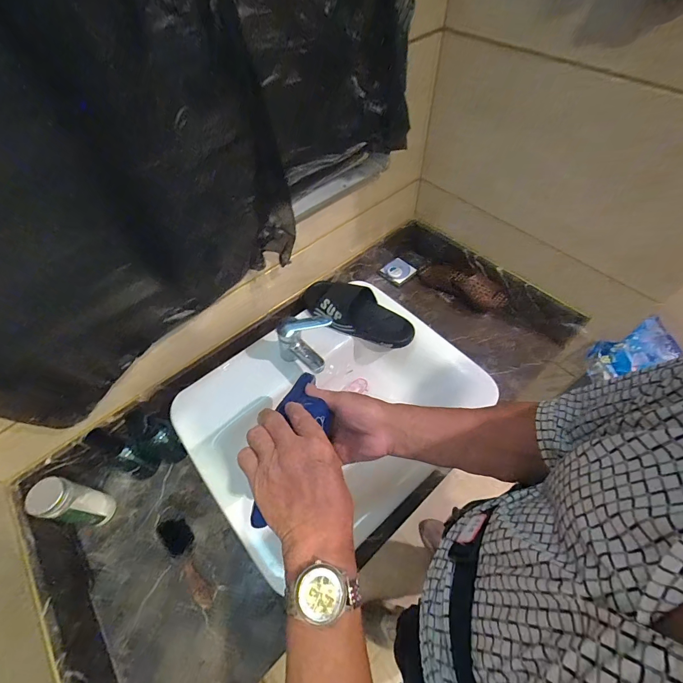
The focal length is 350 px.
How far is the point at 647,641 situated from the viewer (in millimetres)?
166

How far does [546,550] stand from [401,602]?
112.4 centimetres

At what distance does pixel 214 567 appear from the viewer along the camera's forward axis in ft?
2.061

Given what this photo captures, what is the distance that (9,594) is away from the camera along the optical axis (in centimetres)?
49.2

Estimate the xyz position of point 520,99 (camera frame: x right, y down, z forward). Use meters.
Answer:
(0.329, -0.444, 0.636)

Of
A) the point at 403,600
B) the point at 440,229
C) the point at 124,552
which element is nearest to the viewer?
the point at 124,552

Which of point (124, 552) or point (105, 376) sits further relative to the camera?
point (124, 552)

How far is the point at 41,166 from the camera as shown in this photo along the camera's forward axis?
0.391 m

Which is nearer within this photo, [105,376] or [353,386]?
[105,376]

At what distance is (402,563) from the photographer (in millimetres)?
1220

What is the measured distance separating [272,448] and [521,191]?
76.1 cm

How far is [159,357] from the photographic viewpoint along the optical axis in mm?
734

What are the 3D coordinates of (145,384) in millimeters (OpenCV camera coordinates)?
(-409, 90, 724)

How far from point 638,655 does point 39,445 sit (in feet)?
2.894

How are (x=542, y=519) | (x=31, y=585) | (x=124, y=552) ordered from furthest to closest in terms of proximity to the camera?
(x=124, y=552) > (x=31, y=585) > (x=542, y=519)

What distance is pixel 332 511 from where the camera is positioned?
0.315 meters

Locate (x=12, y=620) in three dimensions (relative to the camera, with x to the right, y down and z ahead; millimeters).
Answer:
(-447, 379, 471)

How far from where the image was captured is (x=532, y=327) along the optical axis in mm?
877

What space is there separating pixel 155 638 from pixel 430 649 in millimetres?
483

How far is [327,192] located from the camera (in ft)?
2.301

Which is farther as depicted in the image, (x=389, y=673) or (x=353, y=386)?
(x=389, y=673)

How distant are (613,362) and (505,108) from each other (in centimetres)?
59.3

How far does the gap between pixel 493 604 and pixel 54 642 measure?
61.3 centimetres
